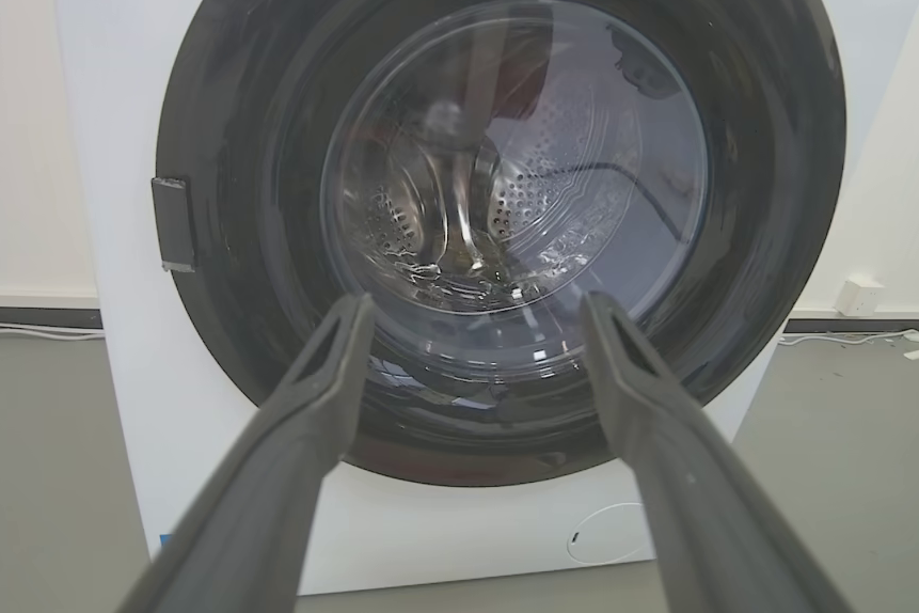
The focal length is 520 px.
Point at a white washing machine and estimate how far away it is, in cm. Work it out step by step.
Location: (473, 90)
Endpoints: (91, 227), (826, 227)
Size in pixels = 826 − 91 = 735 px
Physical size ≈ 52.6 cm
Depth = focal length × physical size / size in pixels = 520 × 52.6 / 735 = 37.2 cm
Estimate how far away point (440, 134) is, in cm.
37.5
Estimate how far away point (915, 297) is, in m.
1.121
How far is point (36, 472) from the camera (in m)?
0.629
